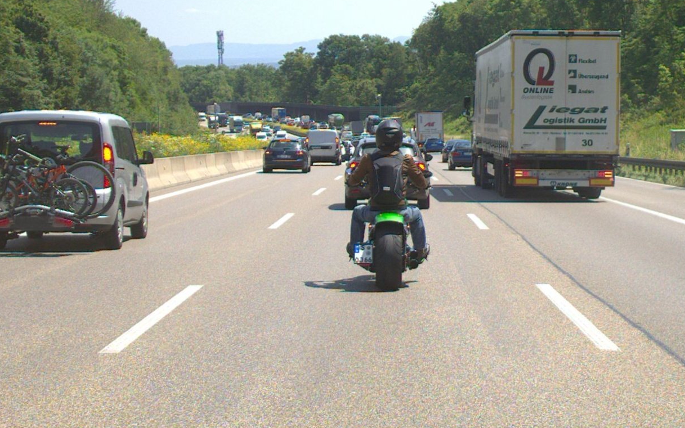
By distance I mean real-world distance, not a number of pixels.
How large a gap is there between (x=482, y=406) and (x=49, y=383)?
2833 mm

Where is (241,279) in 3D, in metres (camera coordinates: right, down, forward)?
(-1.06, 0.68, 20.32)

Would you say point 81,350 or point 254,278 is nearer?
point 81,350

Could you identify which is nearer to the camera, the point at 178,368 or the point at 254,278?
the point at 178,368

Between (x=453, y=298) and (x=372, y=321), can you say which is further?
(x=453, y=298)

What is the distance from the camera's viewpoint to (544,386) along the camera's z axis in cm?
1188

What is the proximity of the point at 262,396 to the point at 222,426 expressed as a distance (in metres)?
1.14

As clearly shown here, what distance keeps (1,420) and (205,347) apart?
3.60 meters

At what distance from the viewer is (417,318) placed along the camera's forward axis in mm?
16182

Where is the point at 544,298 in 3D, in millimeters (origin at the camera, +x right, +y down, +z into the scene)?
(1890, 786, 18008)

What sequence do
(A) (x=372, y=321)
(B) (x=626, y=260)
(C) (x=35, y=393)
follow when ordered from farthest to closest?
(B) (x=626, y=260), (A) (x=372, y=321), (C) (x=35, y=393)

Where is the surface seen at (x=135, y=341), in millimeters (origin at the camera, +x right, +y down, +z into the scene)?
(-1532, 939, 14422)

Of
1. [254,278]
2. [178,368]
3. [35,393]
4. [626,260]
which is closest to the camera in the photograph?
[35,393]

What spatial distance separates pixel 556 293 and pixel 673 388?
708 centimetres

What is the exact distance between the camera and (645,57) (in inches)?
1728

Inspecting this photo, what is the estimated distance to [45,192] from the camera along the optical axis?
2366 cm

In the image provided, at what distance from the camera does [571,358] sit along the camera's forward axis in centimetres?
1325

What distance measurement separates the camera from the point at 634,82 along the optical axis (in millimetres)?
43983

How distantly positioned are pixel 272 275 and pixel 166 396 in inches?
378

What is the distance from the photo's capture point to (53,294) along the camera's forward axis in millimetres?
18703

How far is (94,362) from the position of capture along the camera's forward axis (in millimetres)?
13031

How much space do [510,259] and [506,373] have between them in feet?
37.9

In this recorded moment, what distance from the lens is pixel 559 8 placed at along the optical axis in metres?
43.8
